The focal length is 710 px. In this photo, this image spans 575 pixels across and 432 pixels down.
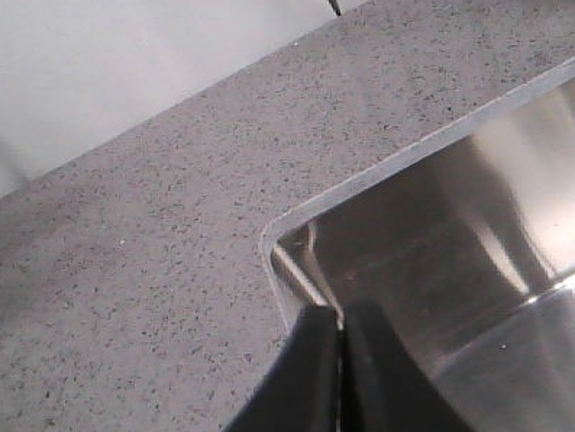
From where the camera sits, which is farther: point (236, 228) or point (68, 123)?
point (68, 123)

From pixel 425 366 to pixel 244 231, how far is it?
0.19 m

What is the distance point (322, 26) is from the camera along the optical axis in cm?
57.1

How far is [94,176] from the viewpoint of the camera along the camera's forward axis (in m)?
0.57

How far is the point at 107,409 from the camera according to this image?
418 mm

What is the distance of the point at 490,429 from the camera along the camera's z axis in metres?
0.51

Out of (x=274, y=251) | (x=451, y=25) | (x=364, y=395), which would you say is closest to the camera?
(x=364, y=395)

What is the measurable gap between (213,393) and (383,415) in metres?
0.32

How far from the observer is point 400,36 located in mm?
522

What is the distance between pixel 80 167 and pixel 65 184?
19 mm

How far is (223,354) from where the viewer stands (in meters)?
0.41

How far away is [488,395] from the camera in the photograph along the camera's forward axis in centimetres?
52.2

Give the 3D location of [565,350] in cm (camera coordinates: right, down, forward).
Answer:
(20.6, 9.9, 52.0)

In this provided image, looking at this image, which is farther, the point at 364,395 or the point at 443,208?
the point at 443,208

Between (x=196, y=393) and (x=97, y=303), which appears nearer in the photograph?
(x=196, y=393)

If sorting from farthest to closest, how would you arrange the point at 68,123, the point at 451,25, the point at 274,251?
the point at 68,123 > the point at 451,25 > the point at 274,251

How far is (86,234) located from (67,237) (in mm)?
17

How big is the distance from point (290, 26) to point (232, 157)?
0.423 ft

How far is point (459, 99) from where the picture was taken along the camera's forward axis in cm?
45.7

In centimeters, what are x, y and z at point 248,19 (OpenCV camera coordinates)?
(-3.1, -15.5, 55.6)

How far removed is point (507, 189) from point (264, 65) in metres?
0.22

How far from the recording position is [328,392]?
0.09 metres

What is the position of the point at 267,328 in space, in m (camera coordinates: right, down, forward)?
(-0.011, 0.063, 0.406)
